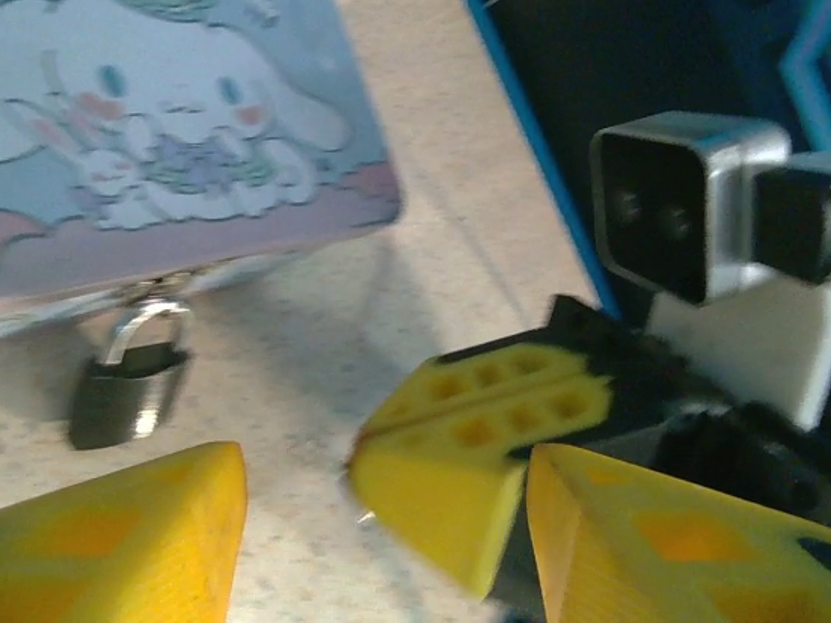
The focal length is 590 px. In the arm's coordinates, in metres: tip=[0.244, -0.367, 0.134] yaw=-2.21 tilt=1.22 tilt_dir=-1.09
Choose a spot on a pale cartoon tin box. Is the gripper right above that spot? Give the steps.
Pale cartoon tin box: pixel (121, 110)
Going straight down, the gripper lands at: (55, 526)
Gap right in the image: about -0.040 m, ignoring height (the point only appears right of the landing spot because of the viewpoint)
Gap up in the image: about 0.080 m
Image right, in the arm's axes = (cos(yaw), sin(yaw)) = (cos(-2.21), sin(-2.21)) = (-0.597, -0.803)
Image up, in the arm's axes = (-sin(yaw), cos(yaw)) = (0.803, -0.597)
Move = gap right * image right + gap up * image up = -0.040 * (-0.597, -0.803) + 0.080 * (0.803, -0.597) = (0.088, -0.016) m
Goal = tip + move = (0.244, -0.367) + (0.088, -0.016) = (0.332, -0.383) m
Distance to move = sqrt(0.088^2 + (-0.016)^2) = 0.089 m
Lined up (within 0.02 m)? 0.089 >= 0.02, so no
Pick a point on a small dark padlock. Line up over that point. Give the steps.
Small dark padlock: pixel (128, 388)
Going straight down, the gripper lands at: (55, 526)
Gap right in the image: about -0.001 m
Gap up in the image: about 0.034 m
Image right, in the arm's axes = (cos(yaw), sin(yaw)) = (cos(-2.21), sin(-2.21)) = (-0.597, -0.803)
Image up, in the arm's axes = (-sin(yaw), cos(yaw)) = (0.803, -0.597)
Move = gap right * image right + gap up * image up = -0.001 * (-0.597, -0.803) + 0.034 * (0.803, -0.597) = (0.028, -0.019) m
Goal = tip + move = (0.244, -0.367) + (0.028, -0.019) = (0.272, -0.386) m
Distance to move = sqrt(0.028^2 + (-0.019)^2) = 0.034 m
Lined up before moving (within 0.02 m)? 0.034 >= 0.02, so no
